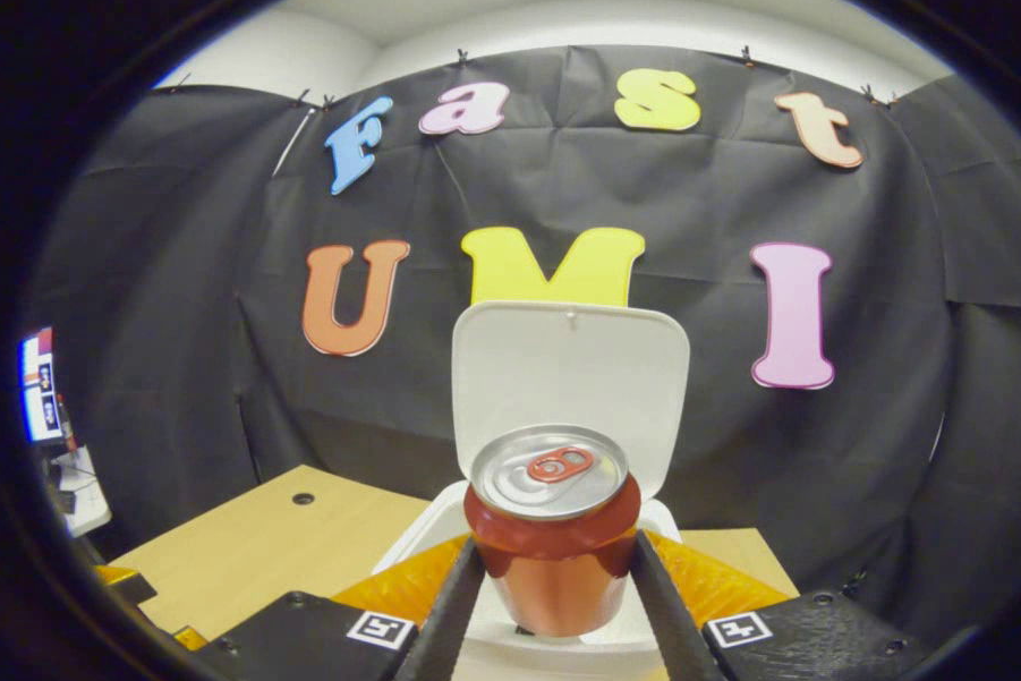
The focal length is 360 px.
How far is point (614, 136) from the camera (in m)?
0.579
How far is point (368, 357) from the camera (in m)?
0.708
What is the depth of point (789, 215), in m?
0.526
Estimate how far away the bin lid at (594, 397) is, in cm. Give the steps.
Real size ≈ 19.0 cm
Opposite edges: (452, 381), (681, 408)
Apparent size = √((681 - 452)² + (408 - 381)²) = 231 px
Distance = focal length × real size / apparent size = 360 × 19.0 / 231 = 29.6 cm
